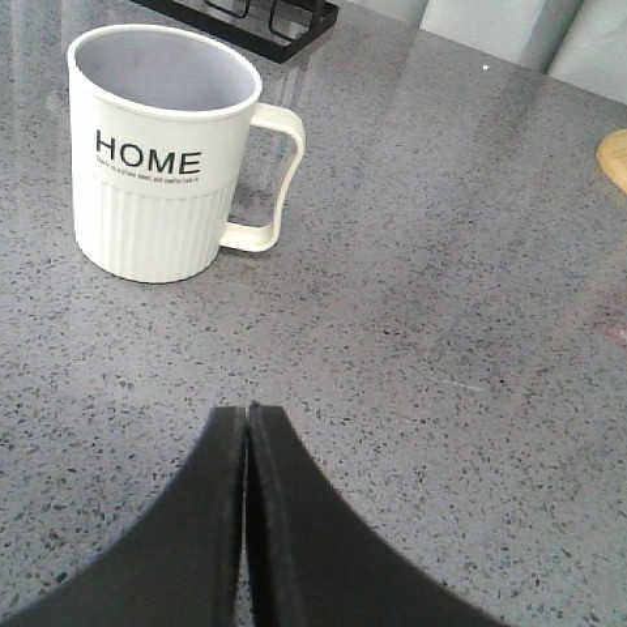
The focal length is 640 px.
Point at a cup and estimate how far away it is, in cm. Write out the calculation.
Location: (163, 98)
Endpoints: (182, 30), (192, 274)
Size in the image = sqrt((192 - 182)^2 + (274 - 30)^2) = 244 px
Actual size ≈ 11.6 cm
Distance = focal length * actual size / size in the image = 640 * 11.6 / 244 = 30.4 cm
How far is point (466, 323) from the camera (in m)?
0.34
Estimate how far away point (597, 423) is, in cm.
31.0
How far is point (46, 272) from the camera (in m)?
0.31
